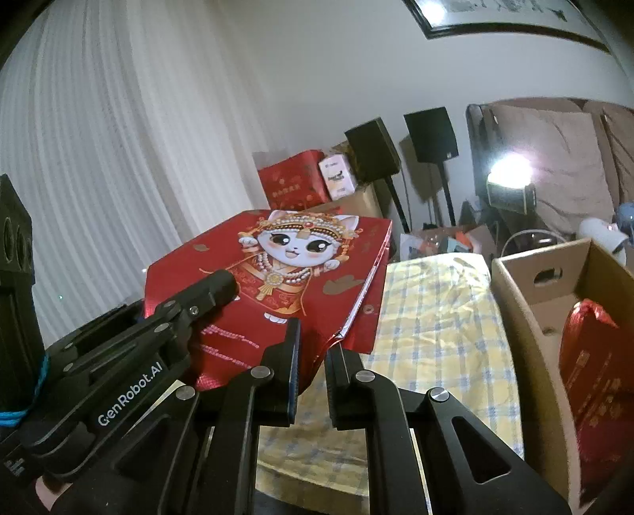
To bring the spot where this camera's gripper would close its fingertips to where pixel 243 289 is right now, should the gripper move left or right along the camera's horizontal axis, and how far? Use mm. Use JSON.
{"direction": "left", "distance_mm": 44}

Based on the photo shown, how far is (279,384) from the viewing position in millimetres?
75

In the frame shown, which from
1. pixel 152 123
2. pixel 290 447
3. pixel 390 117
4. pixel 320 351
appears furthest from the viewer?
pixel 390 117

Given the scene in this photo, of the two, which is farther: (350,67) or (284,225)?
(350,67)

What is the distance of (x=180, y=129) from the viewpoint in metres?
0.590

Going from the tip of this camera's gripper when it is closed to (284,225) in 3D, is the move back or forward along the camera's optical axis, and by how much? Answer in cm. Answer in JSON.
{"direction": "forward", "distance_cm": 9.2}

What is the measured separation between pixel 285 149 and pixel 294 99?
0.960ft

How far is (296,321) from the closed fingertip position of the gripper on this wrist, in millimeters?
15

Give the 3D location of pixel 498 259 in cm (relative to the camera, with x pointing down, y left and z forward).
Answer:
(-0.6, -29.6, 30.2)

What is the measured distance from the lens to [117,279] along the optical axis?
1.788 ft

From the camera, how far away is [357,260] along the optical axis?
16.5cm

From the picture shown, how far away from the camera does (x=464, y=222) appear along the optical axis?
3.268ft

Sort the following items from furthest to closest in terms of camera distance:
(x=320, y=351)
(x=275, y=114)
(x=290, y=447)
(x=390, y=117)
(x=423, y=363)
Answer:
(x=275, y=114) > (x=390, y=117) > (x=423, y=363) > (x=290, y=447) > (x=320, y=351)

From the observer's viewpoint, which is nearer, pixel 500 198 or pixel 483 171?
pixel 500 198

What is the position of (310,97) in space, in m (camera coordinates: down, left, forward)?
(-0.864, -0.002, 1.065)

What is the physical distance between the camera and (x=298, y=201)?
0.907m

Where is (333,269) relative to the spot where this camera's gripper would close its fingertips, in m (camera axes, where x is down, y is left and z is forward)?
(-0.032, -0.014, 0.036)

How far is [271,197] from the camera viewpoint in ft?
3.059

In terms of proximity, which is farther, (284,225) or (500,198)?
(500,198)

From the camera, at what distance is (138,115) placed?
0.477m

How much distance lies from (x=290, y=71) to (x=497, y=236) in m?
1.250

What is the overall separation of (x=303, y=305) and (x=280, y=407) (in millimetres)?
80

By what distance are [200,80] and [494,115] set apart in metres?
1.144

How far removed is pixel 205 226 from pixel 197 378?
2.063 feet

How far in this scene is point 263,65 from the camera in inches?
40.52

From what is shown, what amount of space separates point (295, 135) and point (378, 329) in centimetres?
118.2

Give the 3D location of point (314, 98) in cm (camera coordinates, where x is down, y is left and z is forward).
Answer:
(-85.3, -1.9, 106.4)
